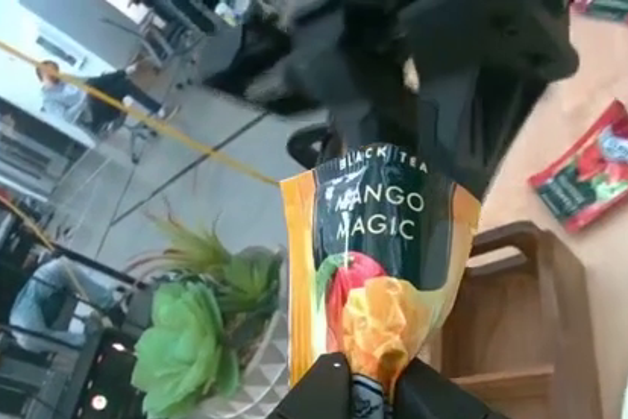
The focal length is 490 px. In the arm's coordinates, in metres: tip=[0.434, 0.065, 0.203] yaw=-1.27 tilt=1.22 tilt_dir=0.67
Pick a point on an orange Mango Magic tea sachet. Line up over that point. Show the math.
Orange Mango Magic tea sachet: pixel (383, 219)
Spot straight below the gripper: (360, 363)
Gap right in the image ≈ 0.022 m
Gap up in the image ≈ 0.015 m
Image right, in the arm's axes = (cos(yaw), sin(yaw)) = (cos(-1.27), sin(-1.27)) = (0.296, -0.955)
Image up, in the arm's axes = (-sin(yaw), cos(yaw)) = (0.955, 0.296)
Move = gap right * image right + gap up * image up = 0.022 * (0.296, -0.955) + 0.015 * (0.955, 0.296) = (0.021, -0.017) m
New position = tip + move = (0.434, 0.065) + (0.021, -0.017) = (0.455, 0.048) m
Distance to move = sqrt(0.021^2 + (-0.017)^2) = 0.027 m
Lined up before the move (within 0.02 m)? 0.027 >= 0.02, so no
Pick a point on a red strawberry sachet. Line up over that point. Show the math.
Red strawberry sachet: pixel (612, 160)
Spot straight below the gripper: (360, 363)
Gap right in the image ≈ 0.063 m
Gap up in the image ≈ 0.199 m
Image right, in the arm's axes = (cos(yaw), sin(yaw)) = (cos(-1.27), sin(-1.27)) = (0.296, -0.955)
Image up, in the arm's axes = (-sin(yaw), cos(yaw)) = (0.955, 0.296)
Move = gap right * image right + gap up * image up = 0.063 * (0.296, -0.955) + 0.199 * (0.955, 0.296) = (0.209, -0.001) m
New position = tip + move = (0.434, 0.065) + (0.209, -0.001) = (0.643, 0.064) m
Distance to move = sqrt(0.209^2 + (-0.001)^2) = 0.209 m
Lined up before the move (within 0.02 m)? 0.209 >= 0.02, so no
